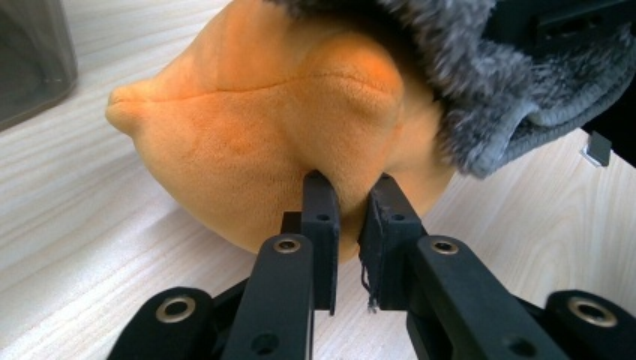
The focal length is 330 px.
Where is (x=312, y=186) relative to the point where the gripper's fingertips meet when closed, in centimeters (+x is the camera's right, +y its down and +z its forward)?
(-1.2, -0.5, -2.1)

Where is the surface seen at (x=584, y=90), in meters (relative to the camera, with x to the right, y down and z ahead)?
(0.087, -0.029, 0.105)

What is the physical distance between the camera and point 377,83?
9.0 centimetres

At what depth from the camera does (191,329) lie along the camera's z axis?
5.3 centimetres

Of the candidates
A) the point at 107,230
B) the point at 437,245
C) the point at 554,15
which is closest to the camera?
the point at 437,245

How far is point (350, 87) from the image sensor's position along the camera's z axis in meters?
0.091

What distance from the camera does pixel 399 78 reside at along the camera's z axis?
94 mm

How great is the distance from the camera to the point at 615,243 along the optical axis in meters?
0.252

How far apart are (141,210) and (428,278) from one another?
147 millimetres

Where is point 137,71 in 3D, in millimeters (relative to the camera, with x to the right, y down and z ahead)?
(-116, -70, 208)

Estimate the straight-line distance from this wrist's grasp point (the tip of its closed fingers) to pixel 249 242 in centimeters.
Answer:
3.9

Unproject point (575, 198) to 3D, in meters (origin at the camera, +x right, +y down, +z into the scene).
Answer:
(0.217, 0.017, 0.270)

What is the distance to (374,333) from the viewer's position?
0.161 meters

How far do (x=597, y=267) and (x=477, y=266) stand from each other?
245 mm

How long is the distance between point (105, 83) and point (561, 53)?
8.94 inches

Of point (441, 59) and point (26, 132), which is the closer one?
point (441, 59)

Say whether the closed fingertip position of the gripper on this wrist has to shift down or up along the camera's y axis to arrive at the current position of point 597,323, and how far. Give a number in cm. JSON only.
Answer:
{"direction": "down", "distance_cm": 1.6}

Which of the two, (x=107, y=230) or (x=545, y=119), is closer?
(x=545, y=119)

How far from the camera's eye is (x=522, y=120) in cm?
10.8

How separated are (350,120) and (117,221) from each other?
127 millimetres

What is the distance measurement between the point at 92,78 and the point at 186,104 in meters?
0.134

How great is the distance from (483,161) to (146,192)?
155mm

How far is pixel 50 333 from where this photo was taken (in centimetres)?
12.5

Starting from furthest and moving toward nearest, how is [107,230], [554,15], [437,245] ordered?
[107,230] > [554,15] > [437,245]

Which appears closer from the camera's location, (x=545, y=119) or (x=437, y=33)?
(x=437, y=33)

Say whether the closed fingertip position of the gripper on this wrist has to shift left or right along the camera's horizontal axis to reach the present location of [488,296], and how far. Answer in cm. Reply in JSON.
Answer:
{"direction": "right", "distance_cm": 1.8}

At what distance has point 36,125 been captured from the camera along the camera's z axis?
169mm
